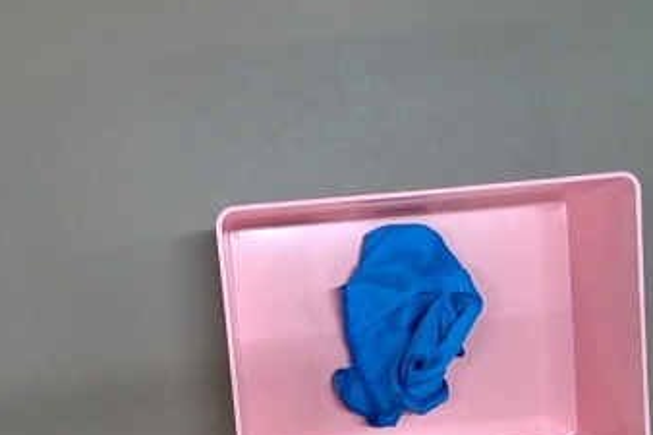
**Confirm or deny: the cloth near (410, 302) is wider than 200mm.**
no

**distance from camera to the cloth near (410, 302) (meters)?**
roughly 0.617m

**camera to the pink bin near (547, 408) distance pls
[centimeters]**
roughly 67.2cm

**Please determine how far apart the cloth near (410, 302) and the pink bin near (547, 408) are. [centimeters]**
roughly 17.5cm

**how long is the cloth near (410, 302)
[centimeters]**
roughly 17.1cm

